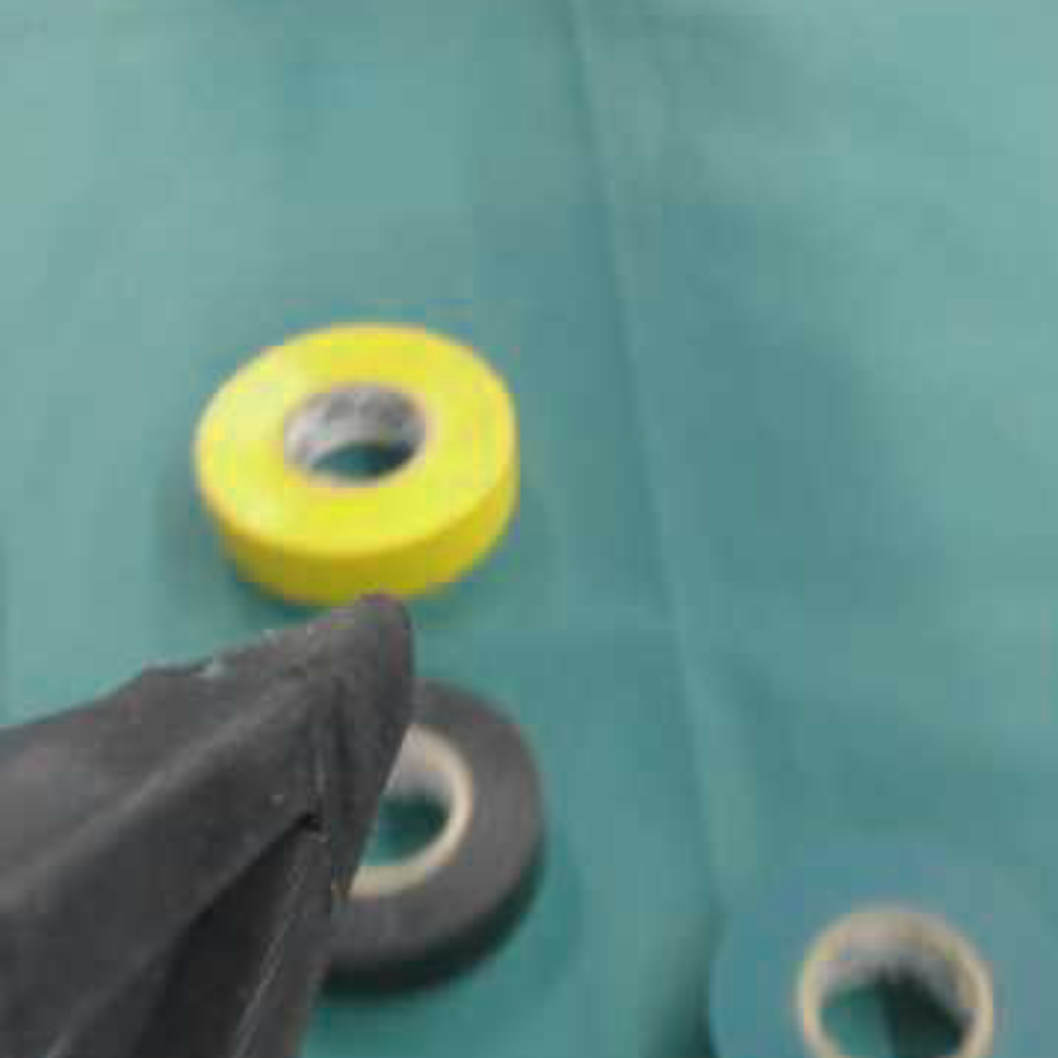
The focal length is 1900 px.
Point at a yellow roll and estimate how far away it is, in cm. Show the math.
Location: (314, 536)
Edges: (199, 481), (517, 444)
Span in the image = sqrt((517 - 199)^2 + (481 - 444)^2) = 320 px
Real span: about 7.4 cm
Depth = focal length * real span / span in the image = 1900 * 7.4 / 320 = 43.9 cm
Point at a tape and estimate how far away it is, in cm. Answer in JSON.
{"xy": [870, 908], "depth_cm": 37.6}
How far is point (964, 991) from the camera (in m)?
0.367
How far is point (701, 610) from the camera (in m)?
0.446
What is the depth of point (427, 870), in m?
0.375
